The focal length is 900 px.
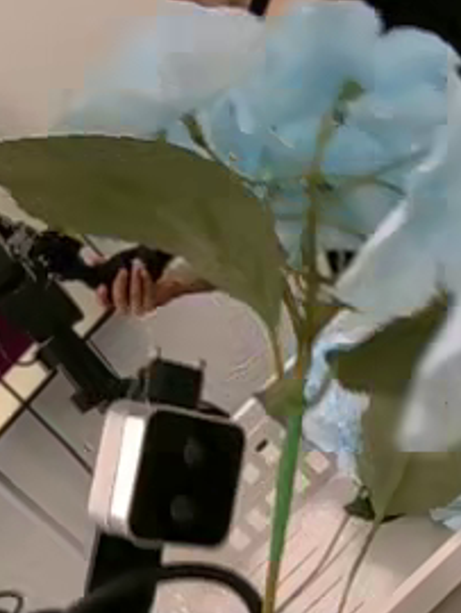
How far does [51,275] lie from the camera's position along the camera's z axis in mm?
991

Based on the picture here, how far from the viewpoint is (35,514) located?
7.561ft

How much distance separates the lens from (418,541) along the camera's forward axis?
63.7cm

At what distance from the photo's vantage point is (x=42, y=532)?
7.679 ft

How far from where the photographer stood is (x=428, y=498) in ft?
1.900

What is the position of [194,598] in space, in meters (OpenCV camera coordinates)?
(-0.033, 0.268, 0.792)

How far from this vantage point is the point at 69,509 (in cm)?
234.1

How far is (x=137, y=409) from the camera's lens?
277mm

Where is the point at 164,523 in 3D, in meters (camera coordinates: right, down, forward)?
(-0.020, 0.065, 0.261)

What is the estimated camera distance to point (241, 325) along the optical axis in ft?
8.035

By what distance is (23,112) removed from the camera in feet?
7.472
